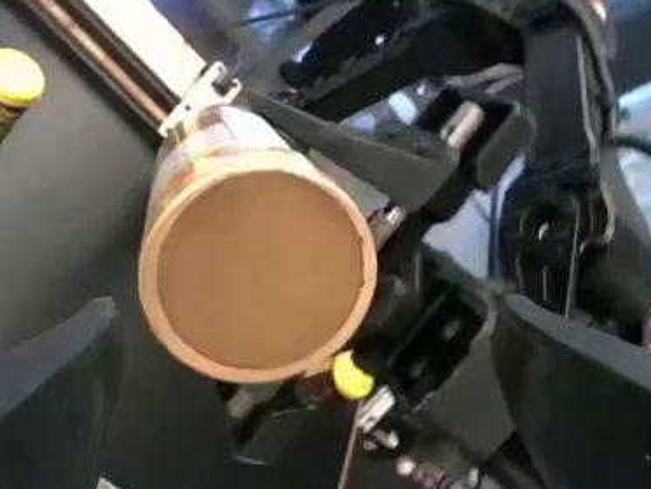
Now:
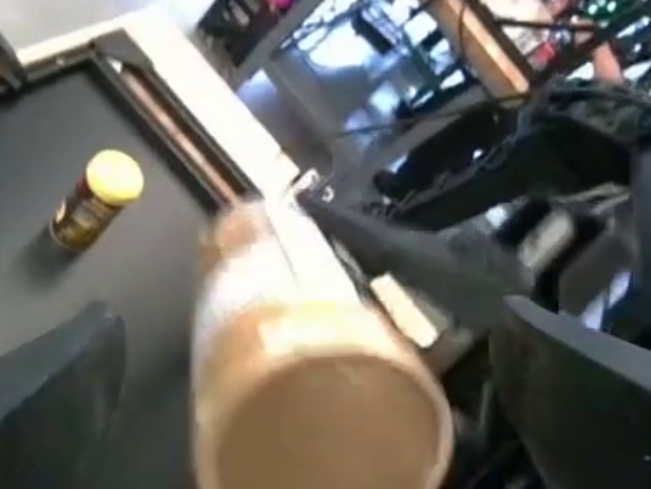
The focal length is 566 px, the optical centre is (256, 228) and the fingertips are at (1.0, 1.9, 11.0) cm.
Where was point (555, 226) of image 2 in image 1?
[470, 113]
